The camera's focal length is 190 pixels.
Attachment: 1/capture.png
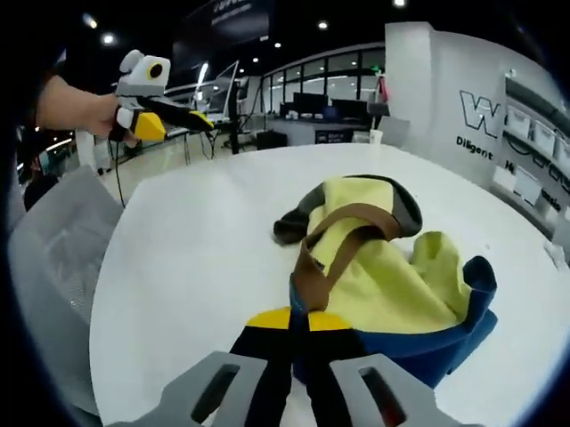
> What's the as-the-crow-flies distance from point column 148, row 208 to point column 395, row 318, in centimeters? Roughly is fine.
45 centimeters.
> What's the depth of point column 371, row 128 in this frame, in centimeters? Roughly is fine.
223 centimeters.
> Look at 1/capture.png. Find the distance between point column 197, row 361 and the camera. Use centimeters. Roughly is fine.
11 centimeters.
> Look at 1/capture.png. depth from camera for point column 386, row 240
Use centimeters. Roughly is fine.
16 centimeters.
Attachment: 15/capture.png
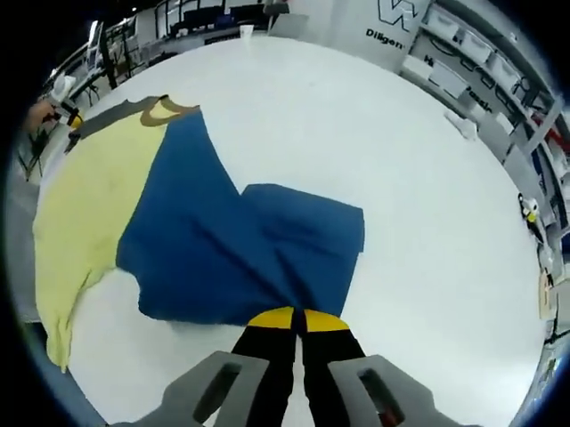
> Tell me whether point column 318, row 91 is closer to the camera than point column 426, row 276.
No.
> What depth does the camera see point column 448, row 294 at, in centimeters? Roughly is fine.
14 centimeters.
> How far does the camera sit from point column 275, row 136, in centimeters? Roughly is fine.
20 centimeters.
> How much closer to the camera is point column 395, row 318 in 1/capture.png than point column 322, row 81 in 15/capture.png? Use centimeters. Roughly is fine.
17 centimeters.
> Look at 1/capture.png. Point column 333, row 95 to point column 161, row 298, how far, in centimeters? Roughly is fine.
463 centimeters.
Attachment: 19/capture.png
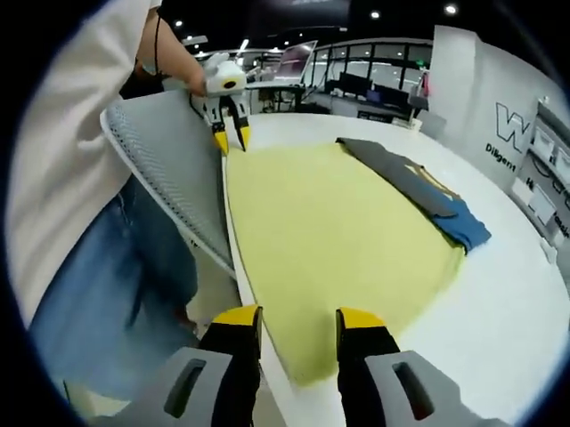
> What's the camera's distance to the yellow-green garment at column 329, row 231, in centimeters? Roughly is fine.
20 centimeters.
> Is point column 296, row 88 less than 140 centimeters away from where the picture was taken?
Yes.
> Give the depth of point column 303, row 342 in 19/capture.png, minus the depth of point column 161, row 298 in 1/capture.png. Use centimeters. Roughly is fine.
-4 centimeters.
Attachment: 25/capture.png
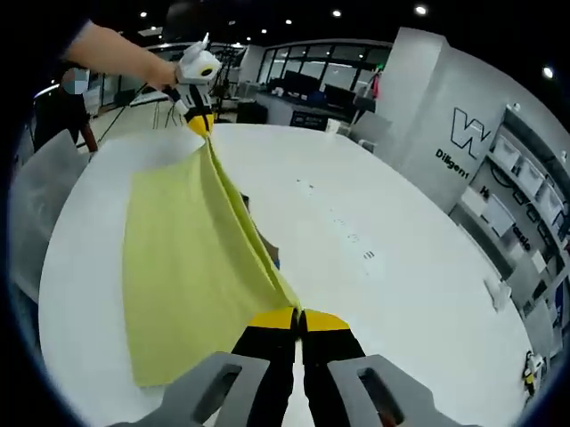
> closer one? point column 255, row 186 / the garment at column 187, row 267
The garment at column 187, row 267.
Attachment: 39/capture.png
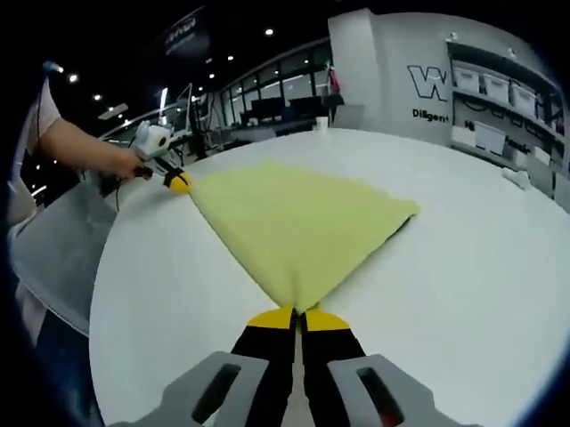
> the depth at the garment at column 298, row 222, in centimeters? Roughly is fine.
21 centimeters.
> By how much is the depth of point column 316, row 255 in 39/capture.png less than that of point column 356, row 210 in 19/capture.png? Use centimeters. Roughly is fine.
7 centimeters.
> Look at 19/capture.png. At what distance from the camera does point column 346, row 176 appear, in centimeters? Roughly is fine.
29 centimeters.
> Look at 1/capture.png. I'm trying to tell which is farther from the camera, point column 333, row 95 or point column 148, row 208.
Point column 333, row 95.
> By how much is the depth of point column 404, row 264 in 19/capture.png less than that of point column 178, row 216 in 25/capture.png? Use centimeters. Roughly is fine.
7 centimeters.
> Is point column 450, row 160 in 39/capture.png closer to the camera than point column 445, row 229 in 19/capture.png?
No.
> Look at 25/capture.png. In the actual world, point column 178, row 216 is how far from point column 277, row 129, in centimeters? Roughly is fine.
63 centimeters.
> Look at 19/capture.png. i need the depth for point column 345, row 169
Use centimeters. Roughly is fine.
31 centimeters.
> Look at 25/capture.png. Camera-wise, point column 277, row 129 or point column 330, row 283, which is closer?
Point column 330, row 283.
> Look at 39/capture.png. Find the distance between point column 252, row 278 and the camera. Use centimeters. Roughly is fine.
15 centimeters.
